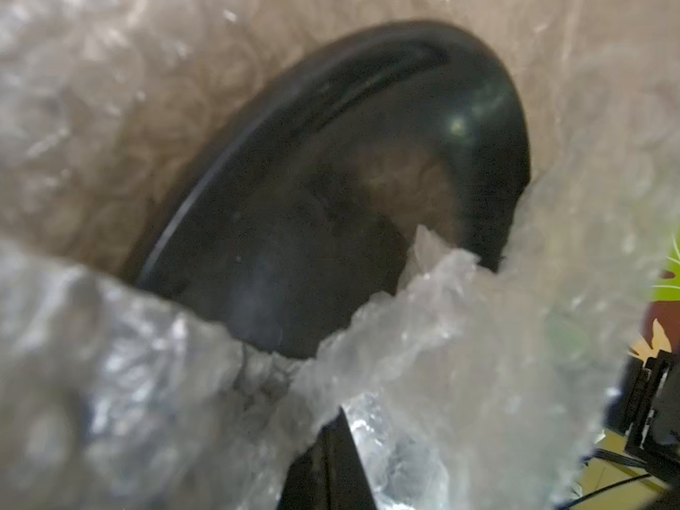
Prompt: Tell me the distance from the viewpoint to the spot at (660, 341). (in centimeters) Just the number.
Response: 55.3

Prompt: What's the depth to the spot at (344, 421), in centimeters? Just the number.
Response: 8.9

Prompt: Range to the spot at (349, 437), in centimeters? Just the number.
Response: 8.3

